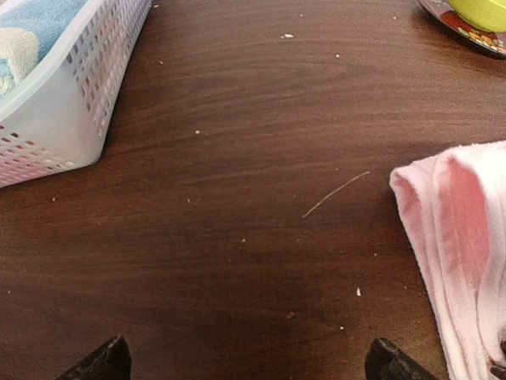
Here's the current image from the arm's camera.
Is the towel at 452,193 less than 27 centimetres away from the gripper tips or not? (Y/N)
Y
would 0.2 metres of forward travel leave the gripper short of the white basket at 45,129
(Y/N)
N
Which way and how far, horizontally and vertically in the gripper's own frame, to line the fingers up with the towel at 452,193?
10.8 centimetres right; 4.3 centimetres up
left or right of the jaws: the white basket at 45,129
left
